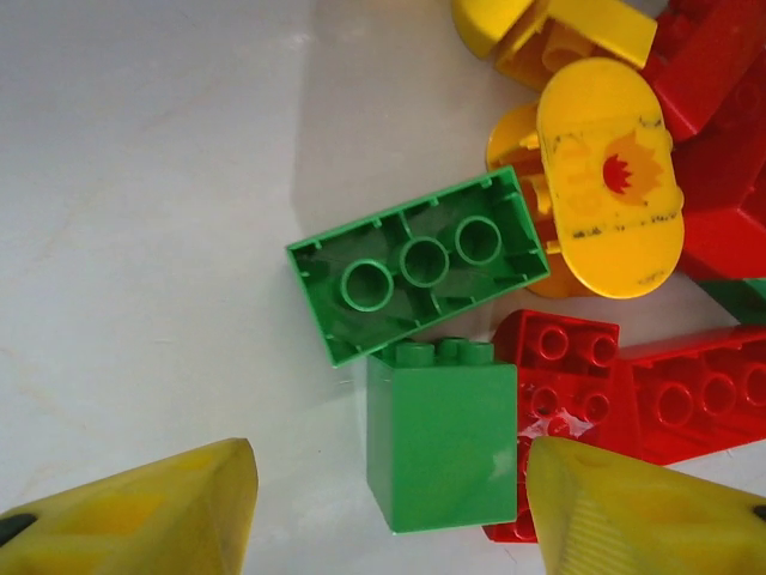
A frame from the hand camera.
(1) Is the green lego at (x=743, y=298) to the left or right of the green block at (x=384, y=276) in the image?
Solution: right
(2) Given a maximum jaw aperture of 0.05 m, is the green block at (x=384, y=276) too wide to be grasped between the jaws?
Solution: no
